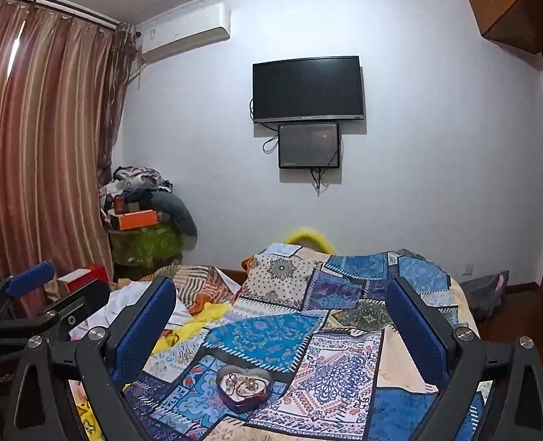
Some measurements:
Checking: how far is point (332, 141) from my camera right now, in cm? 150.0 centimeters.
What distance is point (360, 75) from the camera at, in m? 1.367 meters.
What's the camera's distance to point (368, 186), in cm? 156.4 centimeters.
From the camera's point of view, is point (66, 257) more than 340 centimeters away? No.
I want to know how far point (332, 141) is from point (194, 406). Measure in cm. 150.3 centimeters.
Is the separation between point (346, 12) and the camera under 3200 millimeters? Yes.
